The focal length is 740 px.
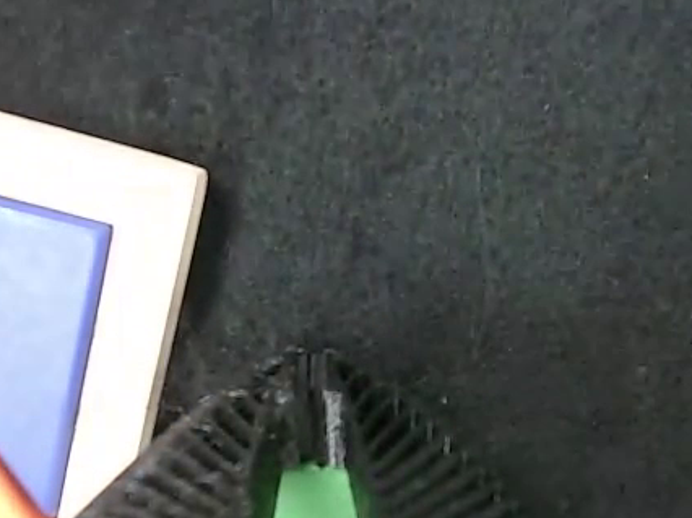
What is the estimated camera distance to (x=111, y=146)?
0.360 feet

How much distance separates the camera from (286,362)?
4.53 inches

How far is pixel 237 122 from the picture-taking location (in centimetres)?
11.2

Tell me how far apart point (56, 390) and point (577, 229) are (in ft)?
0.277

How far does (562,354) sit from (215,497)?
59 millimetres

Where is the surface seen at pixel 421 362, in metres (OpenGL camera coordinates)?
(0.012, -0.017, -0.119)

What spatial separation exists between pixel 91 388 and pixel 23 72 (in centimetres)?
4.8

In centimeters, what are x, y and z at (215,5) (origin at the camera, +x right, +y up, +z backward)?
(-1.9, 3.7, -10.9)

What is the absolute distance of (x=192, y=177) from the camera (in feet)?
0.360

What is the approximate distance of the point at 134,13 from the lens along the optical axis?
10.9cm

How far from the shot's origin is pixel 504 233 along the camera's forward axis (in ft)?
0.376

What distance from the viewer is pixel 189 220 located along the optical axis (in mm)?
111

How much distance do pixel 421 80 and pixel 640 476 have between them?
0.075m

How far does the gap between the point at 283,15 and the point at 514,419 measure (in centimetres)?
7.3

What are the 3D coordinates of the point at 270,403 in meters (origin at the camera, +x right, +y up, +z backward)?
(-0.011, -0.022, -0.110)

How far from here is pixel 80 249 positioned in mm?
111

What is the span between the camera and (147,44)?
4.33 inches

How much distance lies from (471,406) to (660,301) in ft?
0.113
